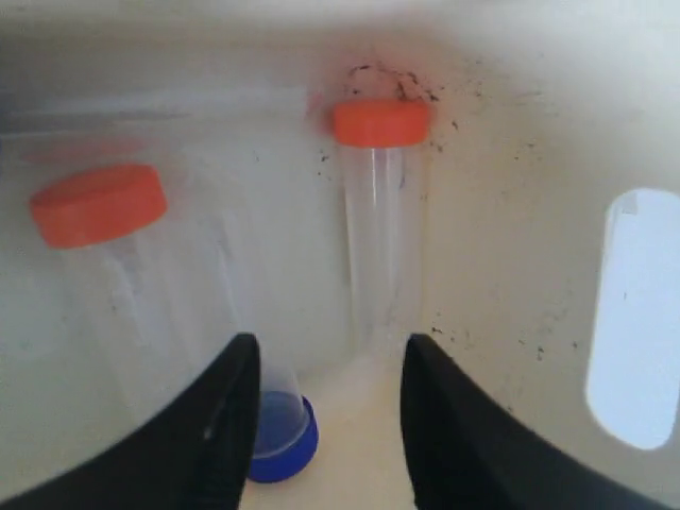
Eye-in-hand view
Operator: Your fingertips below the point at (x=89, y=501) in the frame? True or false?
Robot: false
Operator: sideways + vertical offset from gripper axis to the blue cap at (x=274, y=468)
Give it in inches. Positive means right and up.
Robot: (-0.9, -2.9)
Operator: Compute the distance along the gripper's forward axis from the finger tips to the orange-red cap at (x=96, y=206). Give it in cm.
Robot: 3.7
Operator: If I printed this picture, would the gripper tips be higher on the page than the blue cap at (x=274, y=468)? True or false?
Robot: true
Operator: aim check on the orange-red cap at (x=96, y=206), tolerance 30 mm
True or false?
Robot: false
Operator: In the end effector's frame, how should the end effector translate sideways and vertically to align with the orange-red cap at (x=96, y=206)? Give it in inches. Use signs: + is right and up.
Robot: (-2.6, 1.1)
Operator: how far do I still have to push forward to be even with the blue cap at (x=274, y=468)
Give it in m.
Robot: 0.046
